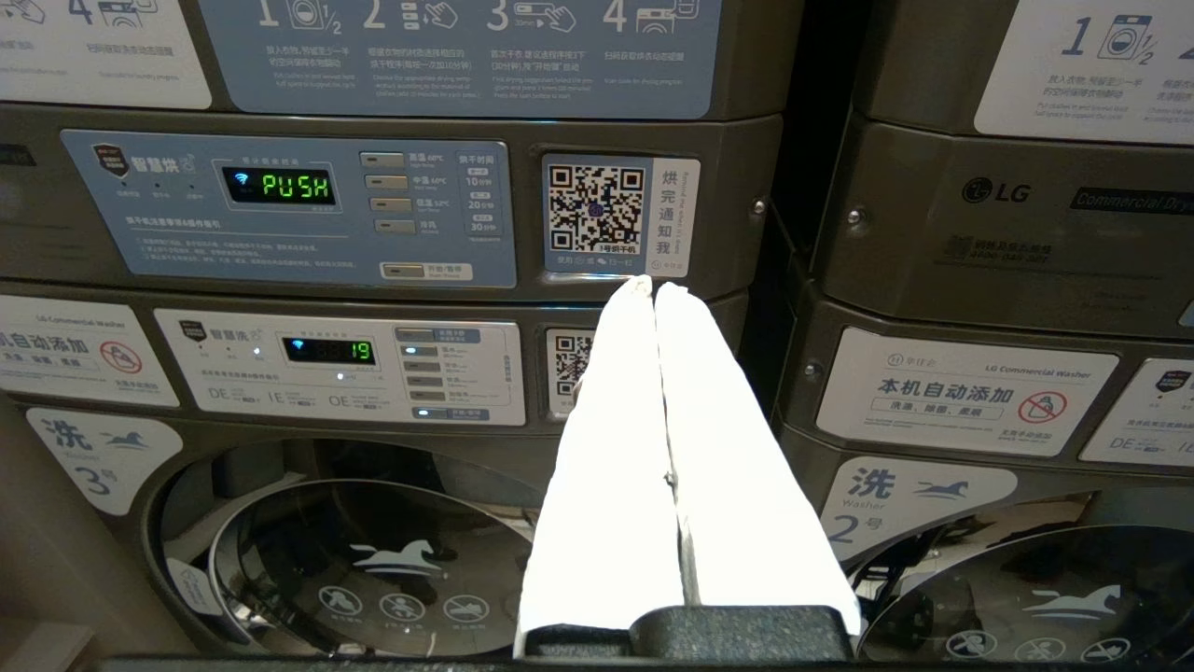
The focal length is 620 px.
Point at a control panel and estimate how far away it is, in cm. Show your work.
Location: (289, 213)
Opposite edges: (96, 203), (511, 215)
Size in the image = √((511 - 96)² + (215 - 203)²) = 415 px
Actual size ≈ 28.0 cm
Depth = focal length × actual size / size in the image = 620 × 28.0 / 415 = 41.8 cm
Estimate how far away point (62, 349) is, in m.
0.503
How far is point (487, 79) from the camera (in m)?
0.350
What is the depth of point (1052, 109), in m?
0.342
